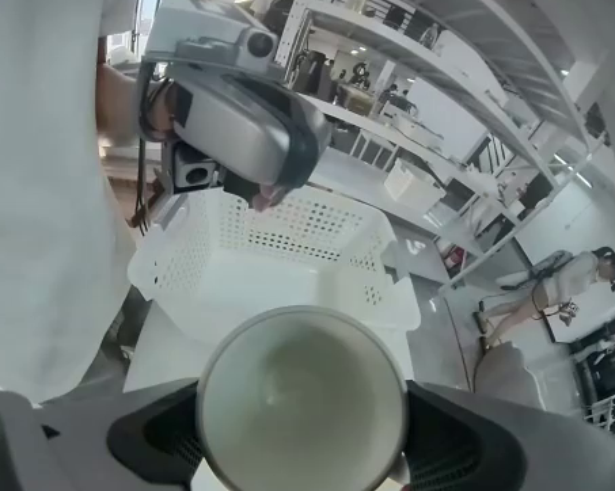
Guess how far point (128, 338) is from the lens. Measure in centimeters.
~29.7 centimeters

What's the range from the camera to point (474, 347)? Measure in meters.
~1.654 meters

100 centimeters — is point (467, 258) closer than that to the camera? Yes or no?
No

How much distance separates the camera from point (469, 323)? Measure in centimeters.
~186.6 centimeters

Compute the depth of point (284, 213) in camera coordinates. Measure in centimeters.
~42.6 centimeters

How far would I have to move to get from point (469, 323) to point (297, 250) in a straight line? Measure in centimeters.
~247.3 centimeters

